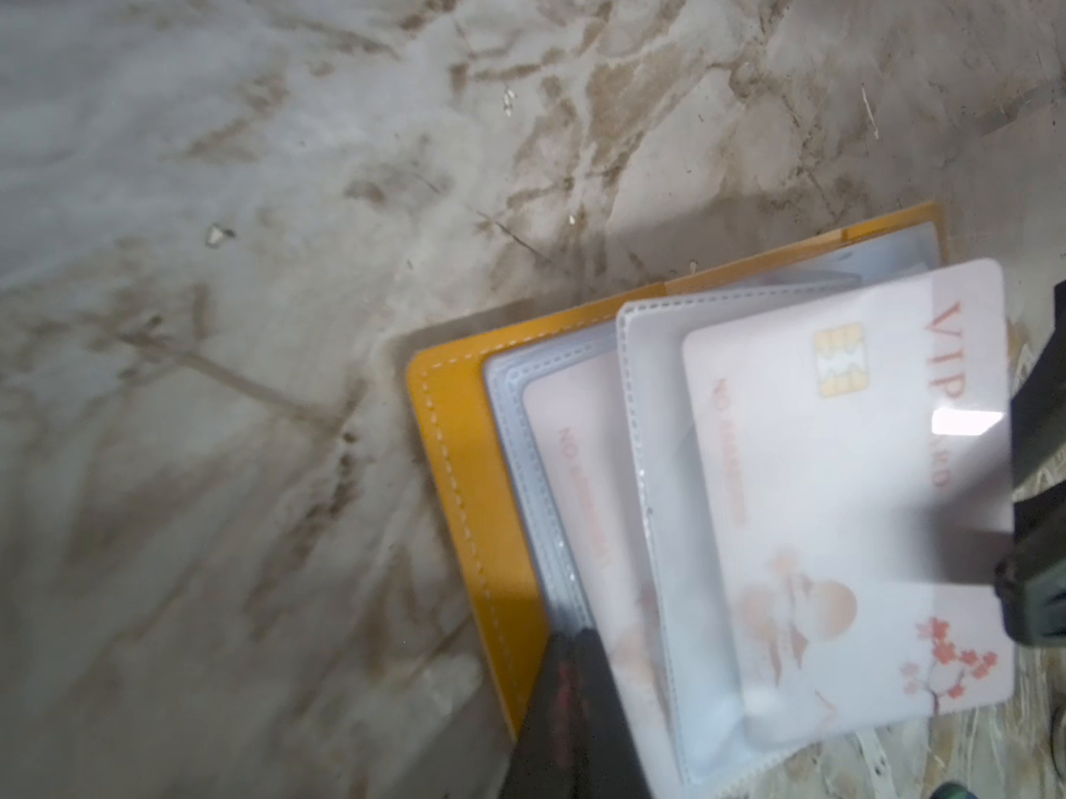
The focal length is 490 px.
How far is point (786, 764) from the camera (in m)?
0.126
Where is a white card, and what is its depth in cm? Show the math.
Position in the image: (846, 393)
Edge pixels: (838, 295), (912, 715)
Span in pixels = sqrt((912 - 838)^2 + (715 - 295)^2) = 426 px
Actual span ≈ 7.8 cm
Distance = focal length * actual span / span in pixels = 490 * 7.8 / 426 = 9.0 cm
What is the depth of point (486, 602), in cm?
8.9
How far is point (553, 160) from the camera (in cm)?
11.4
